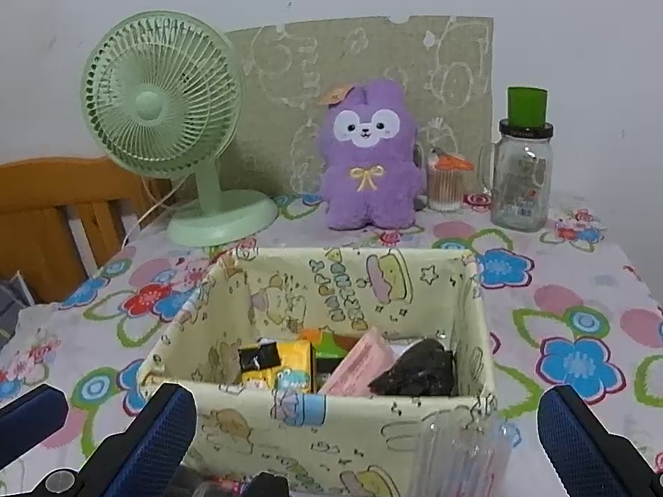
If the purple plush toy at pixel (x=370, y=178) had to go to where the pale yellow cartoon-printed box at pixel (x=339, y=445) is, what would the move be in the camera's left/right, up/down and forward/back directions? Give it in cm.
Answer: left 2.0 cm; down 20.7 cm; back 34.5 cm
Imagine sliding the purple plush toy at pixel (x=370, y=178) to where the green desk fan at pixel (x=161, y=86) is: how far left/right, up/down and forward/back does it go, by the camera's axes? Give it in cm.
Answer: left 23.8 cm; up 9.1 cm; back 13.2 cm
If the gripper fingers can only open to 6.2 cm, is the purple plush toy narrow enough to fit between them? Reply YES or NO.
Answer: NO
